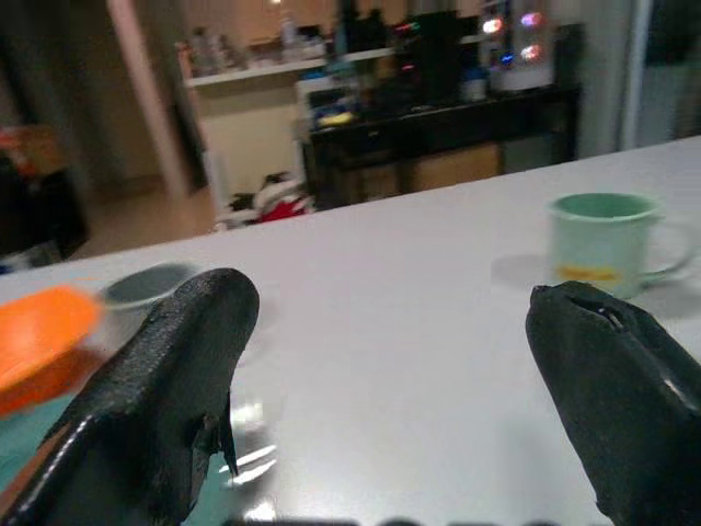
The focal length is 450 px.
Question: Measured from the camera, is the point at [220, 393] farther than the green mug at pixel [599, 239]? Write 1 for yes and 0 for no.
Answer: 0

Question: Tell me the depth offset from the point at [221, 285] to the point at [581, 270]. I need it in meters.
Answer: 0.280

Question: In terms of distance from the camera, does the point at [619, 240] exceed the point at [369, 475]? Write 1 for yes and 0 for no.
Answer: 1

